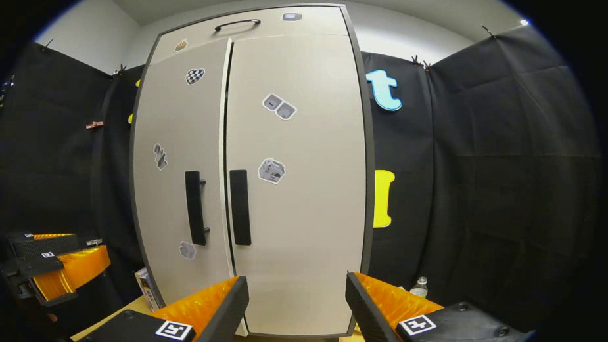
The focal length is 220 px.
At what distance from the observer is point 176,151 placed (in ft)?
1.174

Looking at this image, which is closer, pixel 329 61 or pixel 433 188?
pixel 329 61

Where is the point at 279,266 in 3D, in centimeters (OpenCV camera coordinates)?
(-4.6, 20.9, 36.9)

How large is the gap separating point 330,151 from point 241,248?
0.266 metres

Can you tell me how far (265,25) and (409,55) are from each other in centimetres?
127.5

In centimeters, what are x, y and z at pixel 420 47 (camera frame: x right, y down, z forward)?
(90.9, -108.6, 116.0)

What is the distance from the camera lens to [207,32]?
36.8 centimetres

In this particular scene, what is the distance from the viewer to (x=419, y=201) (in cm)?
107.3

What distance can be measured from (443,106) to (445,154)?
33.6cm

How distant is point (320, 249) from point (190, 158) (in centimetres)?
31.6

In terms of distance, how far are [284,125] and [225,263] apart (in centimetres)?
32.2

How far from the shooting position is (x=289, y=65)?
0.372 meters

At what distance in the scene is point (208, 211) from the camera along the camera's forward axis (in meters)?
0.358

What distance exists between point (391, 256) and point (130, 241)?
146.9 centimetres

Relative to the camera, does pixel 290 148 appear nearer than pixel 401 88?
Yes

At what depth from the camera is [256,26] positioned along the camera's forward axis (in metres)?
0.374

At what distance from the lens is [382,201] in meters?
1.047

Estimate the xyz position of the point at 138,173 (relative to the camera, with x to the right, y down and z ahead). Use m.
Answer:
(-0.365, -0.001, 0.362)

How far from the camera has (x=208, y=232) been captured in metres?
0.358

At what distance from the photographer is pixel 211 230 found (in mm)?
358

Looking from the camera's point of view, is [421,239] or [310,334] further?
[421,239]
